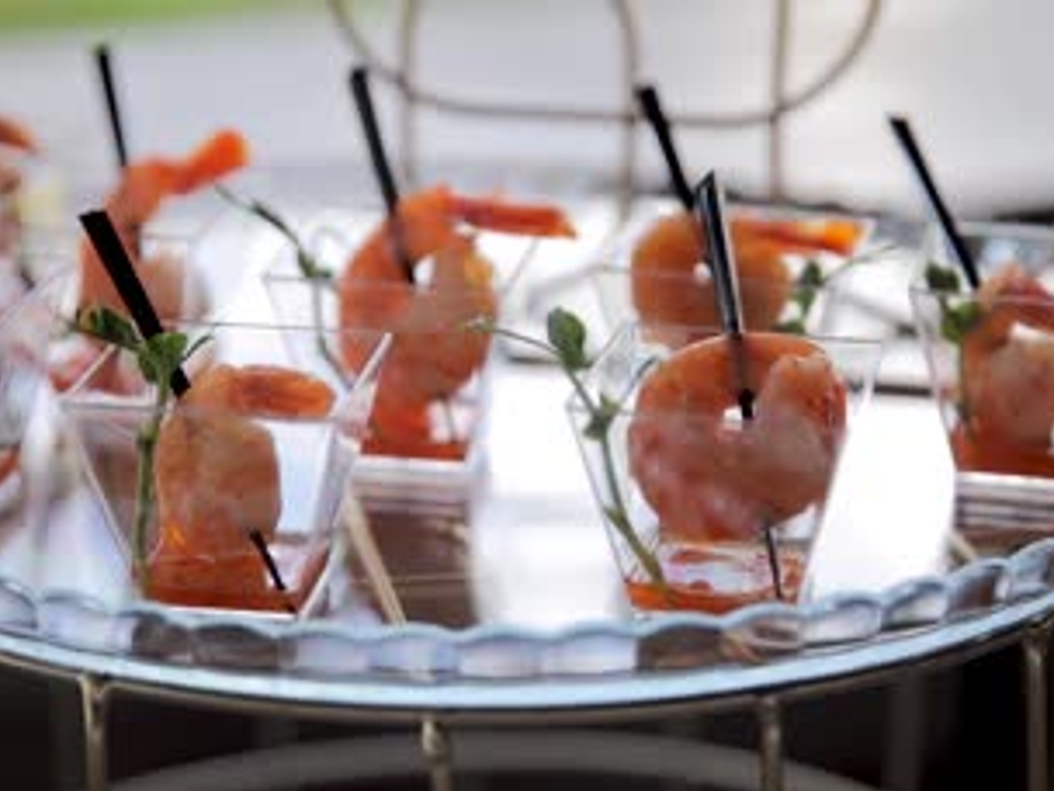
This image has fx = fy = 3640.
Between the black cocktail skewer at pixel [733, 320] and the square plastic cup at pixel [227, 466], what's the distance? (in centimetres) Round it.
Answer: 11
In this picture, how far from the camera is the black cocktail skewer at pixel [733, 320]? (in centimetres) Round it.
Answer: 75
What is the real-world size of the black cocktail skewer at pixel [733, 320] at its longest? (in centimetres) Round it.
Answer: 9
